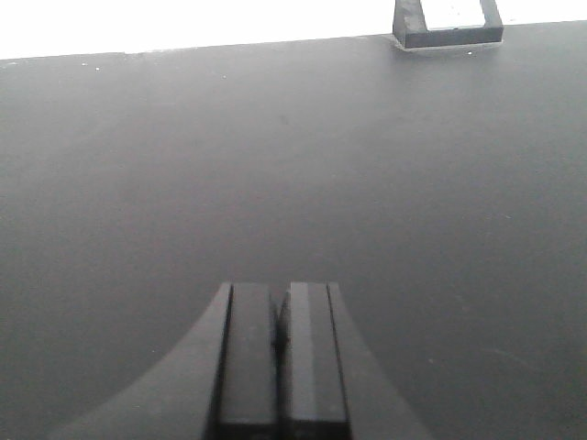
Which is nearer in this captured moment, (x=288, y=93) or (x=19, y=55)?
(x=288, y=93)

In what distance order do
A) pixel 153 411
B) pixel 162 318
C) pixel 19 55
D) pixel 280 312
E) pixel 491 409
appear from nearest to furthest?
1. pixel 153 411
2. pixel 280 312
3. pixel 491 409
4. pixel 162 318
5. pixel 19 55

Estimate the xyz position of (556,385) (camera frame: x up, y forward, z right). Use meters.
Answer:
(-0.095, 0.232, 0.139)

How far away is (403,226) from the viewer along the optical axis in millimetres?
353

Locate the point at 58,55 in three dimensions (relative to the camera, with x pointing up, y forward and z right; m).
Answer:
(0.268, 0.847, -0.416)

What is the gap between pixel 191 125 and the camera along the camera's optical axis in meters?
0.542

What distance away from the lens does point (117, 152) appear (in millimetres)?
492

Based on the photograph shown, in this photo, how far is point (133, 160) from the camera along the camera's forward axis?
0.473m

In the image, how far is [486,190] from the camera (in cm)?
38.7

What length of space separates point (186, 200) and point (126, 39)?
56.3 centimetres

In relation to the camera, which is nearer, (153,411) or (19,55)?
(153,411)

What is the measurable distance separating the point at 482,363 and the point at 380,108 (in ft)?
1.169

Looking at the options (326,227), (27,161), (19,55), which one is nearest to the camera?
(326,227)

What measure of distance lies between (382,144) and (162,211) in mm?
229

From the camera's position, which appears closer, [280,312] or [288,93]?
[280,312]

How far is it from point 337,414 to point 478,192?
35.2 centimetres

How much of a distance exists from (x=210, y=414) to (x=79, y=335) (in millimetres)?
245

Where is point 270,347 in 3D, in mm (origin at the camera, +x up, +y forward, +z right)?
(-30, 91, -3)

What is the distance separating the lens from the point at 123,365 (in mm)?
259

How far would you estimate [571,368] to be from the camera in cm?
24.0

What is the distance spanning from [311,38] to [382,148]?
480 mm

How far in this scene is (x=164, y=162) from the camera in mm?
467

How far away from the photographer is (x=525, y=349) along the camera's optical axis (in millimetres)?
252
